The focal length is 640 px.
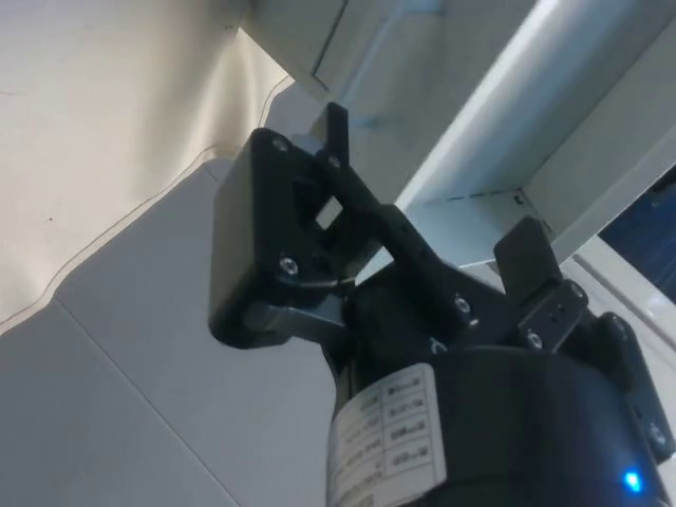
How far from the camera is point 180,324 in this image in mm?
1300

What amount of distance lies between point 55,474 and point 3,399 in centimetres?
18.2

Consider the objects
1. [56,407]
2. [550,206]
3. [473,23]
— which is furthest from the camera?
[56,407]

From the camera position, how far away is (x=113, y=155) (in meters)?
0.58

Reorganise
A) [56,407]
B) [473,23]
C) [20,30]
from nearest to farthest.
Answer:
[473,23] → [20,30] → [56,407]

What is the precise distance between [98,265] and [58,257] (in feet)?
2.37

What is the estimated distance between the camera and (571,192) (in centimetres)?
46.5

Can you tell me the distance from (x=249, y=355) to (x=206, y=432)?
0.17 metres

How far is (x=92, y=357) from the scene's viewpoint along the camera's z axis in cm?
128.0

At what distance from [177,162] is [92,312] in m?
0.75

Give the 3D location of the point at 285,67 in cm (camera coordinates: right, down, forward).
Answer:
(-4.6, -16.9, 55.2)

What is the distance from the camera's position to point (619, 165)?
42.1 centimetres

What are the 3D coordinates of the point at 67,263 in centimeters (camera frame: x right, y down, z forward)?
(-28.0, -0.1, 66.3)

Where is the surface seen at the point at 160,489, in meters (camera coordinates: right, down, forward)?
(-0.336, 0.420, 1.210)

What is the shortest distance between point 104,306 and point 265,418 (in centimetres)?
40.1

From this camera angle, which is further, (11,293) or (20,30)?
(11,293)

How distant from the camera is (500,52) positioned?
249 mm

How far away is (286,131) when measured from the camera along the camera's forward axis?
1.40 m

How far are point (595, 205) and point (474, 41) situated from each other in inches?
8.78

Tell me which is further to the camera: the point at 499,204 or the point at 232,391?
the point at 232,391

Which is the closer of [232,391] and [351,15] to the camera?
[351,15]

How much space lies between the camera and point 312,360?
1287 mm

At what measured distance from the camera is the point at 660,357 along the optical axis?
55.80 inches
